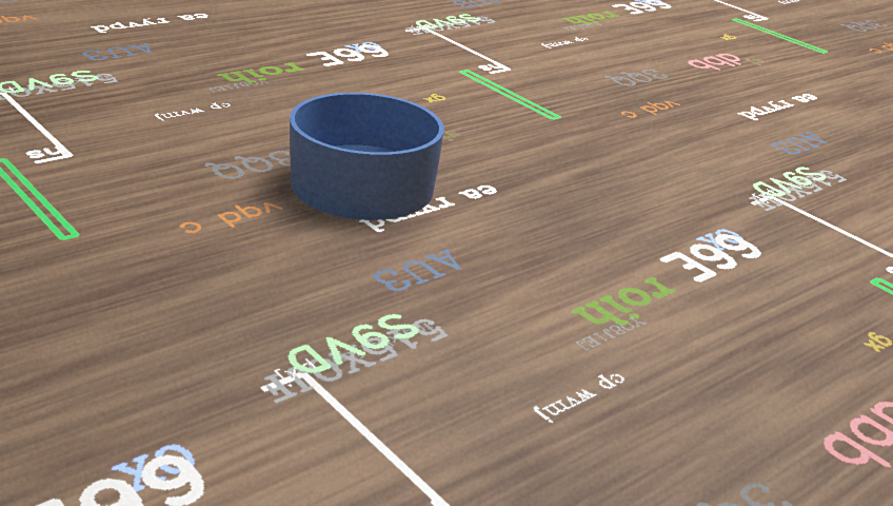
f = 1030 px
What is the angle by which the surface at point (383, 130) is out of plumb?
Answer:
3 deg
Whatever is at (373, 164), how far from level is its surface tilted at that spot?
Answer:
89 deg
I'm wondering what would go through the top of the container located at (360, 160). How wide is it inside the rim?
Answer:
4cm
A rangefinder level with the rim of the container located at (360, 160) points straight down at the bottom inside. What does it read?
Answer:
2cm
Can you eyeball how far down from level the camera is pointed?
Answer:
30 deg
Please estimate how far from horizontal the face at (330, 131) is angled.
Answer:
87 deg
